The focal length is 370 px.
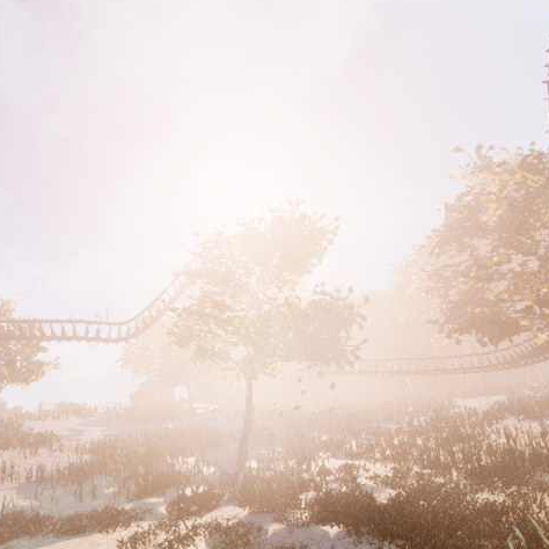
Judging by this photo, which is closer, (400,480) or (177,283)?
(400,480)

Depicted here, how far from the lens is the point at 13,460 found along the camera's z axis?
2258 cm

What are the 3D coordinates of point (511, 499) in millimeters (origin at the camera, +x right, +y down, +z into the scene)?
(9203, 8852, 15483)

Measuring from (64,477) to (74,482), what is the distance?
100 centimetres

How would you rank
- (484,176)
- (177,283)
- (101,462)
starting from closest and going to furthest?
1. (101,462)
2. (484,176)
3. (177,283)

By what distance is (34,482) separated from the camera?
2064cm

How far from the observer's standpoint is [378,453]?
961 inches

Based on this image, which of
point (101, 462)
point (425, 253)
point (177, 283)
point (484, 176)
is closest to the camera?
point (101, 462)

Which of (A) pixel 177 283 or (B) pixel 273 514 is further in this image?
(A) pixel 177 283

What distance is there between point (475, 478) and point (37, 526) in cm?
1905

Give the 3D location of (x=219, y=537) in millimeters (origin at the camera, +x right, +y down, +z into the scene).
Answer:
(-1993, 9227, 12953)

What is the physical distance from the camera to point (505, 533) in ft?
36.8

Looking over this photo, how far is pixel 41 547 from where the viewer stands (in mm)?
13013

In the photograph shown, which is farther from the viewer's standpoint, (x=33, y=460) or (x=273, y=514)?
(x=33, y=460)

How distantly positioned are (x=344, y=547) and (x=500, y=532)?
15.1ft

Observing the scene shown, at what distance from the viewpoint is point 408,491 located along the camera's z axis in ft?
54.6

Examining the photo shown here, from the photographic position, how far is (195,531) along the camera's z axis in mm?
13307

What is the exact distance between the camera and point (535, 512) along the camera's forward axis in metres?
14.1

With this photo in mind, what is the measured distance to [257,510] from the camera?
15.1 meters

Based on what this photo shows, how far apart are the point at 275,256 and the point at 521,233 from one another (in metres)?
17.5

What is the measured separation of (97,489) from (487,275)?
27802mm

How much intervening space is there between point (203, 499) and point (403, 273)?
53.6m

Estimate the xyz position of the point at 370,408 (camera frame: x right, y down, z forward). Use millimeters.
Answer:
(11670, 16728, 47706)
